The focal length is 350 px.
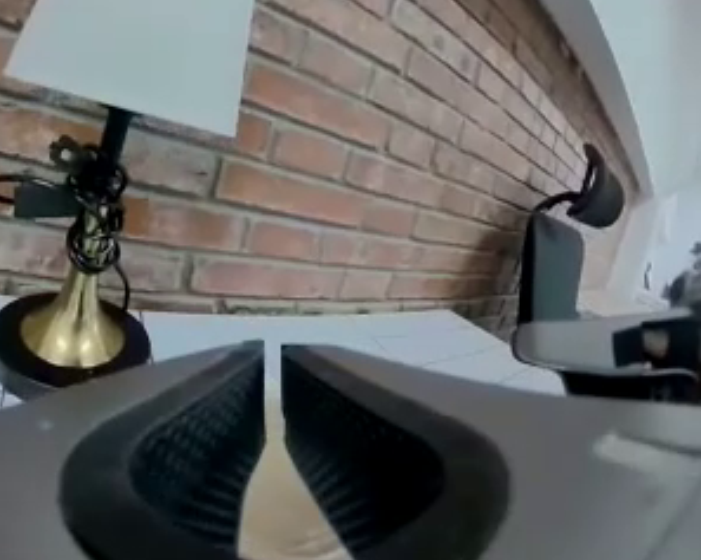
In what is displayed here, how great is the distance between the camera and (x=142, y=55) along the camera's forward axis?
0.127 m

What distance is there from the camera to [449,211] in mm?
686

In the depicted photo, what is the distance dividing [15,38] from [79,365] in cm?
28.6

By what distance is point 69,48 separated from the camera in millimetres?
108

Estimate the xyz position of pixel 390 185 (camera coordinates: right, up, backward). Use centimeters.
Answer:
(6.5, 14.3, -54.8)

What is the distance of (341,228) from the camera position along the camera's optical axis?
0.519 m

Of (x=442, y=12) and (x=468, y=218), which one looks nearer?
(x=442, y=12)

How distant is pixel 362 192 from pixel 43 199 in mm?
407

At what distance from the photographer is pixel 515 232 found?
3.071ft

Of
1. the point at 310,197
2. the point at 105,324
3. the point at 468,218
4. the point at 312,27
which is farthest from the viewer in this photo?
the point at 468,218

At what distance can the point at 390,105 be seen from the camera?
48.0 cm

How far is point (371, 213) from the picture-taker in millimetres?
548

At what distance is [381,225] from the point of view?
573mm

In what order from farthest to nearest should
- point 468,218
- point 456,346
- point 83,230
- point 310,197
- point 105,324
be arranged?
point 468,218 > point 456,346 > point 310,197 > point 105,324 > point 83,230

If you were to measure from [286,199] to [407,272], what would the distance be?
1.026 ft

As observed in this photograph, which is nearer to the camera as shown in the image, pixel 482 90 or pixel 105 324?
pixel 105 324

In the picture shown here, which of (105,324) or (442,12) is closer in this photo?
(105,324)

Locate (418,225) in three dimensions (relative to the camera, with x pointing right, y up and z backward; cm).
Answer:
(12.2, 9.2, -63.8)

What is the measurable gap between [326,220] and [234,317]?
0.180m

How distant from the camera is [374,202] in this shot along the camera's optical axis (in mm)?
539

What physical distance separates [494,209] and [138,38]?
0.808 m

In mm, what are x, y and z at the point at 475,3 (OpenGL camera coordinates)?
(251, 464, -511)

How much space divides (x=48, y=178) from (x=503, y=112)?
2.615ft
